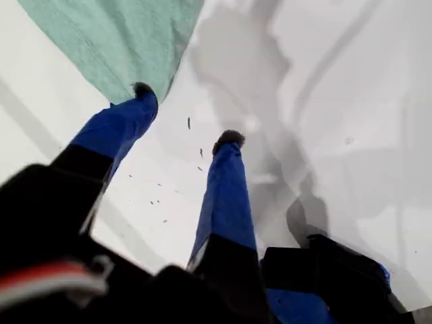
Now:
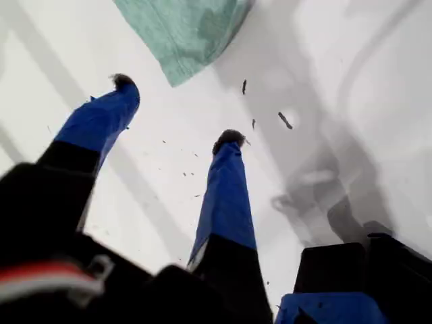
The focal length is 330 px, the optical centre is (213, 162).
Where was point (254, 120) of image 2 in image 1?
[201, 149]
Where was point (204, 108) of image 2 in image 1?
[161, 143]
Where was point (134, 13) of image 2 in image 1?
[93, 72]
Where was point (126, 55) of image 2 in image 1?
[90, 106]
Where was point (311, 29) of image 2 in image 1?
[234, 73]
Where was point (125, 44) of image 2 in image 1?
[89, 96]
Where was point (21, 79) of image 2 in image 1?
out of view
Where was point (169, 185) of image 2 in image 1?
[140, 214]
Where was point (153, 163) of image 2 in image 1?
[124, 196]
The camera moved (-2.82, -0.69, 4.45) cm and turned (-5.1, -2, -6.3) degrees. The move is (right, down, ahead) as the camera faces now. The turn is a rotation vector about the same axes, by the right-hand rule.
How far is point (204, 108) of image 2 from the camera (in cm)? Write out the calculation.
In image 1: (161, 143)
Lens distortion: small
With the camera's turn undone = (161, 143) rotated by (5.1, 2, 6.3) degrees = (176, 109)
Disparity in x = 176 - 204 = -28 px
Pixels from centre = 176 - 213 = -37 px
Depth = (focal length * move right - pixels from centre * move ahead) / disparity = (330 * (-2.82) - (-37) * 4.45) / (-28) = (-930.6 - (-164.65)) / (-28) = -765.95 / (-28) = 27.4 cm
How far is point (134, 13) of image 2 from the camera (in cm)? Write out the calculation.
In image 1: (93, 72)
Lens distortion: small
With the camera's turn undone = (93, 72) rotated by (5.1, 2, 6.3) degrees = (115, 28)
Disparity in x = 115 - 134 = -19 px
Pixels from centre = 115 - 213 = -98 px
Depth = (focal length * move right - pixels from centre * move ahead) / disparity = (330 * (-2.82) - (-98) * 4.45) / (-19) = (-930.6 - (-436.1)) / (-19) = -494.5 / (-19) = 26.0 cm
